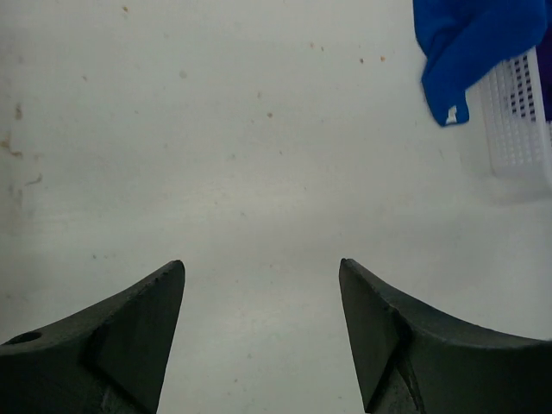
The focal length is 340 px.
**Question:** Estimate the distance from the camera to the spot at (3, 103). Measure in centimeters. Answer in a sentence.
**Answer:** In camera coordinates, the spot at (3, 103) has a depth of 30.7 centimeters.

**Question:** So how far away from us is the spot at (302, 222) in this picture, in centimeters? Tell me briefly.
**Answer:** The spot at (302, 222) sits 41.1 centimeters from the camera.

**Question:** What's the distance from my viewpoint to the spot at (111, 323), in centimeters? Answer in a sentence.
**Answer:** Seen from the camera, the spot at (111, 323) lies at a depth of 8.3 centimeters.

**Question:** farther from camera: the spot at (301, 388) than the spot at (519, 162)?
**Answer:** No

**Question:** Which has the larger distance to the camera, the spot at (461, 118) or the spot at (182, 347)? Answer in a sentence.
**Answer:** Ranking the spot at (461, 118) and the spot at (182, 347) by depth, the farther comes out as the spot at (461, 118).

